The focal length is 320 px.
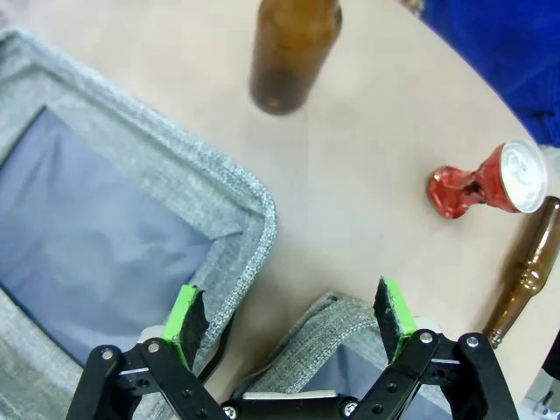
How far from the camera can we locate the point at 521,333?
0.963 feet

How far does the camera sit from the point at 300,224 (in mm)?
267

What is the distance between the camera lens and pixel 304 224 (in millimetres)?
267

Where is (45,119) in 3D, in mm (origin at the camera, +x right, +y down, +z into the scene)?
(-219, -90, 228)

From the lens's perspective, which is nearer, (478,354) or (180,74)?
(478,354)

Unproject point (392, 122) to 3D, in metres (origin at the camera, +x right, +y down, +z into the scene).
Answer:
(0.109, -0.091, 0.288)

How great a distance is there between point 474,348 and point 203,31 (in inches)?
12.72

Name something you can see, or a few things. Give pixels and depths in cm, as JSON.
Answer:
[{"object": "red dented can", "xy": [485, 188], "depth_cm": 20.6}]

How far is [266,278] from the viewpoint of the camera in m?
0.26

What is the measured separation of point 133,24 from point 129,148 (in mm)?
150

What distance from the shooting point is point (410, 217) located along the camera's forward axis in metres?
0.28

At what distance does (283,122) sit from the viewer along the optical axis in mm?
272

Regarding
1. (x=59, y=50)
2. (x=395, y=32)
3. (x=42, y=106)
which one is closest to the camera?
(x=42, y=106)

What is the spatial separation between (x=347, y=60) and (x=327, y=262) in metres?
0.20

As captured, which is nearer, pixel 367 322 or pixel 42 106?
pixel 367 322

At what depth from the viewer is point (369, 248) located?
0.27 m

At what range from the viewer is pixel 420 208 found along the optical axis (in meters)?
0.28

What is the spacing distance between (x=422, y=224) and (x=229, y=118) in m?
0.20
